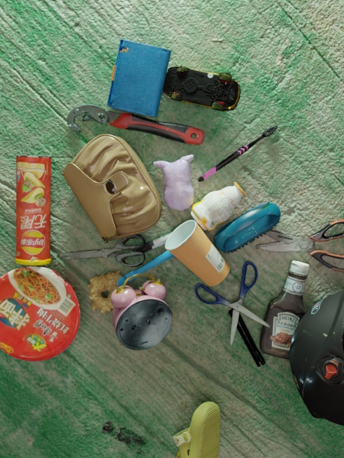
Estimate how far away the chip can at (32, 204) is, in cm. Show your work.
Edges: (33, 156), (32, 265)
Real size across the view ≈ 21.7 cm
Size in the image = sqrt((33 - 32)^2 + (265 - 156)^2) = 109 px
Focal length ≈ 600 px
Distance = focal length * real size / size in the image = 600 * 21.7 / 109 = 119.4 cm
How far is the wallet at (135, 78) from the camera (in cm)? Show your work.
Edges: (145, 44), (130, 113)
Real size across the view ≈ 13.7 cm
Size in the image = sqrt((145 - 130)^2 + (113 - 44)^2) = 71 px
Distance = focal length * real size / size in the image = 600 * 13.7 / 71 = 115.8 cm
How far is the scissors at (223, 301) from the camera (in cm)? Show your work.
Edges: (202, 283), (230, 345)
Real size across the view ≈ 13.6 cm
Size in the image = sqrt((230 - 202)^2 + (345 - 283)^2) = 68 px
Distance = focal length * real size / size in the image = 600 * 13.6 / 68 = 120.0 cm
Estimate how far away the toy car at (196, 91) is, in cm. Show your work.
Edges: (164, 79), (240, 96)
Real size across the view ≈ 14.9 cm
Size in the image = sqrt((240 - 164)^2 + (96 - 79)^2) = 78 px
Distance = focal length * real size / size in the image = 600 * 14.9 / 78 = 114.6 cm
